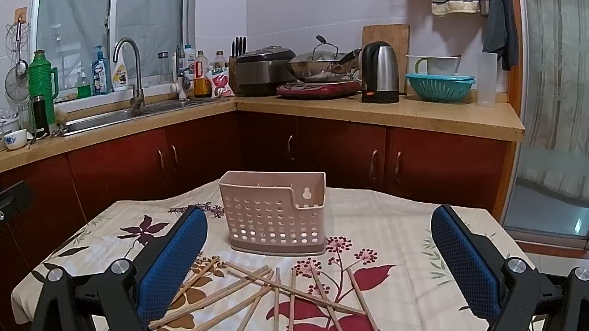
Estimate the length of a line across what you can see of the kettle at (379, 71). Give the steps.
True size: about 14.1 cm
Endpoints: (361, 73), (398, 71)
Size in the image = sqrt((398 - 361)^2 + (73 - 71)^2) = 37 px
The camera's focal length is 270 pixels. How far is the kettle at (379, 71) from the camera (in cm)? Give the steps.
Distance from the camera = focal length * true size / size in the image = 270 * 14.1 / 37 = 102.9 cm
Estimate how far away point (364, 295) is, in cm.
36.2
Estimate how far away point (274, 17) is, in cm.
170.1
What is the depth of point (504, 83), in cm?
100.7
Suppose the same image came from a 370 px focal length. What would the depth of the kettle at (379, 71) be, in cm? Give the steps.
Distance from the camera = focal length * true size / size in the image = 370 * 14.1 / 37 = 141.0 cm
